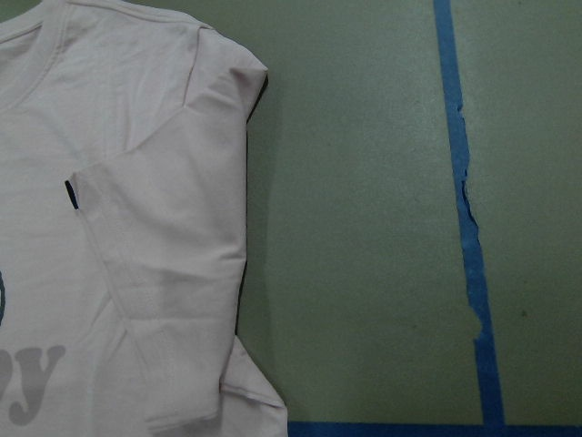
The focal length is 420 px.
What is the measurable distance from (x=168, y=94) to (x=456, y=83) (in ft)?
0.617

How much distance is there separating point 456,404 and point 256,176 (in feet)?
0.550

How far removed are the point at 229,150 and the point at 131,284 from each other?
10.1 cm

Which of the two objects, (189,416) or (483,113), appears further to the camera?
(483,113)

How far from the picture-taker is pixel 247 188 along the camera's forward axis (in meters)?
0.264

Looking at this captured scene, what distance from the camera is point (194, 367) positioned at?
22.9cm

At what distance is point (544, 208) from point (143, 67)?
27.4cm

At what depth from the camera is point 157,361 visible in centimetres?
23.9

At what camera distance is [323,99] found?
0.269 metres

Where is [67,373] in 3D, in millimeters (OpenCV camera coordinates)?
(-135, 94, 253)

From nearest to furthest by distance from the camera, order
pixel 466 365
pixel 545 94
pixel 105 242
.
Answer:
pixel 466 365
pixel 545 94
pixel 105 242

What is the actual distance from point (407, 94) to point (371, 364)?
0.160 m

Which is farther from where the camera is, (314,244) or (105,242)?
(105,242)

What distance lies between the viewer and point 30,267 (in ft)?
0.910

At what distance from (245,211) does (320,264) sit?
5.5 centimetres

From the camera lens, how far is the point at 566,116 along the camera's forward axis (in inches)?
9.29

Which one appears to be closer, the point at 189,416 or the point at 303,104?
the point at 189,416

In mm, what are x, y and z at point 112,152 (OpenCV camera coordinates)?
(-123, -44, 287)

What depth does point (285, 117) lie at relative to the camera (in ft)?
0.890

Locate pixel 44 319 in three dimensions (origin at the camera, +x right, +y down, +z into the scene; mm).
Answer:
(-157, 65, 266)

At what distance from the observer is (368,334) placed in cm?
22.7

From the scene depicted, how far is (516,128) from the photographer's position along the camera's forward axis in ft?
0.787

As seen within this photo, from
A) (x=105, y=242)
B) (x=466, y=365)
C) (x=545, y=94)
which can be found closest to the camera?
(x=466, y=365)
